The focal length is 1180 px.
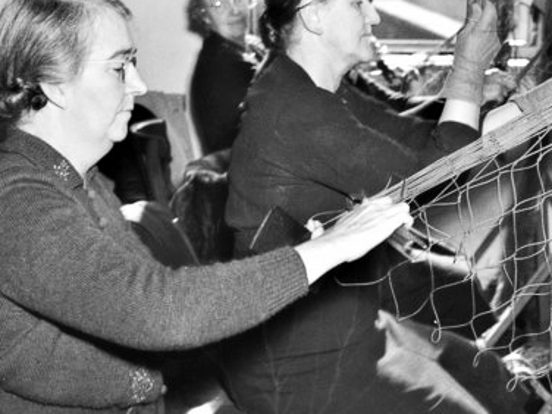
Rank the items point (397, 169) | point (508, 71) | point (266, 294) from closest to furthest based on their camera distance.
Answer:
point (266, 294), point (397, 169), point (508, 71)

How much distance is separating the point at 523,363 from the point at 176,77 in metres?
2.36

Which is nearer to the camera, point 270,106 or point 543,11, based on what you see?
point 270,106

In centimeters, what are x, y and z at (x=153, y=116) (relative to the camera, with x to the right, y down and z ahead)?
(-48, -35, 460)

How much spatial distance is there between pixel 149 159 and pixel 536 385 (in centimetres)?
204

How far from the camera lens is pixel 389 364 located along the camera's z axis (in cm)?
214

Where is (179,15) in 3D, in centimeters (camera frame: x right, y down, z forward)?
(-38, -76, 470)

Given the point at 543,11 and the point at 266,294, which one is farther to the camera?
the point at 543,11

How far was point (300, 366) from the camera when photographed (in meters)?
2.10

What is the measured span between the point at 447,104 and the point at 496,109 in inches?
3.5

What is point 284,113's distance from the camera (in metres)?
2.08

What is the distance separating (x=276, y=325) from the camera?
212cm

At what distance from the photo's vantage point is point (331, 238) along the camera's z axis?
1.51m

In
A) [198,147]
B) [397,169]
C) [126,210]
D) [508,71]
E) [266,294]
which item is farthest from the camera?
[198,147]

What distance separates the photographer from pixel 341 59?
86.5 inches

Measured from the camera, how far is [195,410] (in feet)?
7.15

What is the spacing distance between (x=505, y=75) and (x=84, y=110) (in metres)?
1.70

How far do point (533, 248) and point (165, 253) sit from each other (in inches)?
49.8

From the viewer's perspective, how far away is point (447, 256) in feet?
9.49

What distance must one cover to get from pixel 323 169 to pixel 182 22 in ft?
9.02

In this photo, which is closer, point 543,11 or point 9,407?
point 9,407

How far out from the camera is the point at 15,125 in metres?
1.60

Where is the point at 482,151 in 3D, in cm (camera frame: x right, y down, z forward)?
(33, -9, 188)
